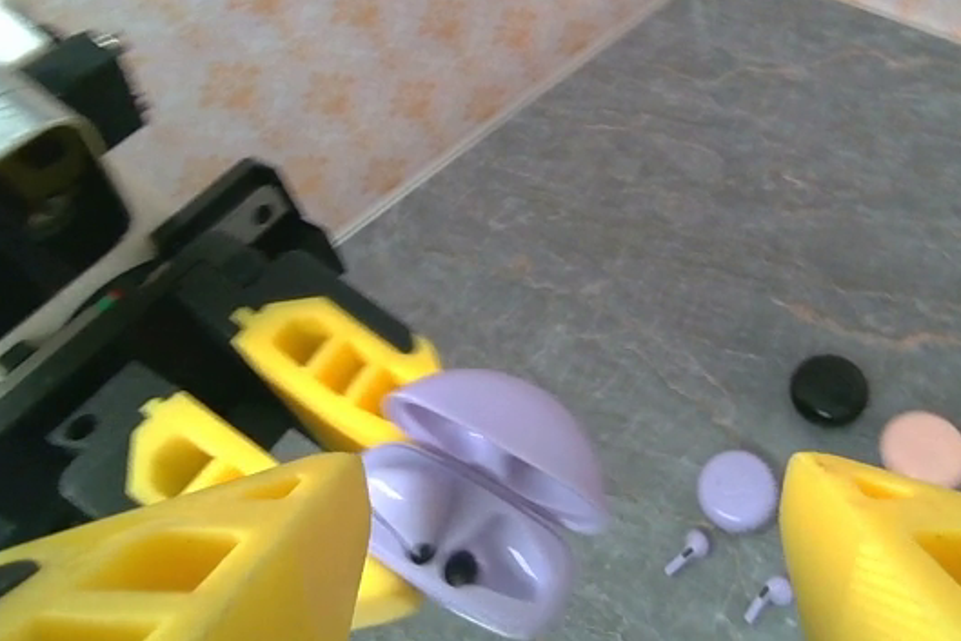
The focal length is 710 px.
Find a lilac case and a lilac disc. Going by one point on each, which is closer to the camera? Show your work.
Lilac case: at (498, 469), depth: about 13.7 cm
Lilac disc: at (736, 482), depth: about 43.8 cm
Compare the depths: 13.7 < 43.8
Closer to the camera: lilac case
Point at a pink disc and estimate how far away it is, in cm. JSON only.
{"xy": [921, 445], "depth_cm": 42.2}
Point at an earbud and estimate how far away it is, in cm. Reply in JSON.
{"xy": [696, 549], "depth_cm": 42.9}
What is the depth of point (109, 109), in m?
0.138
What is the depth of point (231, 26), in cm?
63.4
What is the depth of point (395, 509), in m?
0.131
